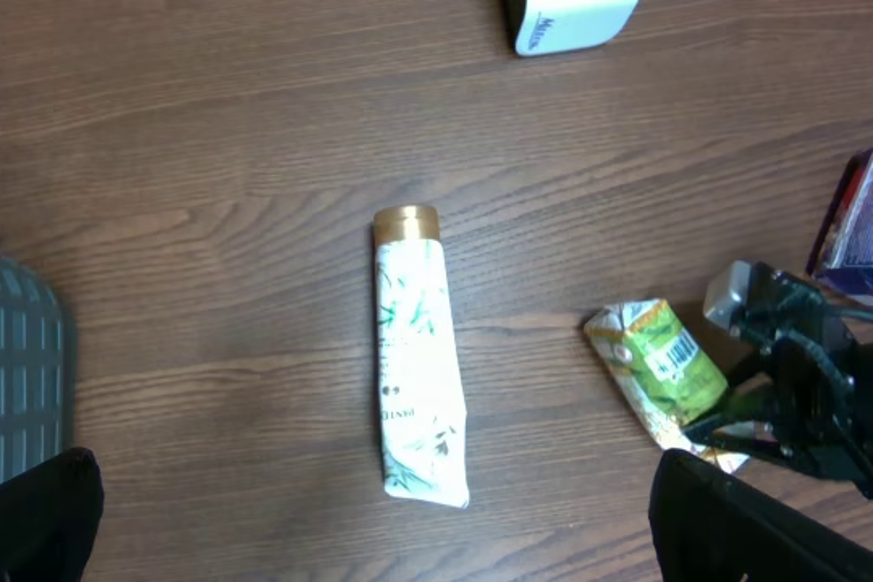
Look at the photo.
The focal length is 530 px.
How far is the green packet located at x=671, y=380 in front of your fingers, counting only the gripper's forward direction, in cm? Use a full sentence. Looking down the gripper's axis, the fingertips are behind the green packet located at x=671, y=380 by 21.6 cm.
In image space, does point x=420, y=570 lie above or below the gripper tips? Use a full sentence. Point x=420, y=570 appears below the gripper tips in the image.
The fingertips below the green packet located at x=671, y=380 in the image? Yes.
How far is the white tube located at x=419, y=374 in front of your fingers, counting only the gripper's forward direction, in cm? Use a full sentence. Looking down the gripper's axis, the fingertips are behind the white tube located at x=419, y=374 by 22.5 cm.
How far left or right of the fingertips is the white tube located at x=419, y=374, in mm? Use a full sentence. The side-to-side move that centers the gripper on the white tube located at x=419, y=374 is 36 mm right.
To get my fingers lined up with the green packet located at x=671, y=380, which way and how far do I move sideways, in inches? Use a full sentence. To be in line with the green packet located at x=671, y=380, the fingertips should slide 8.0 in right.
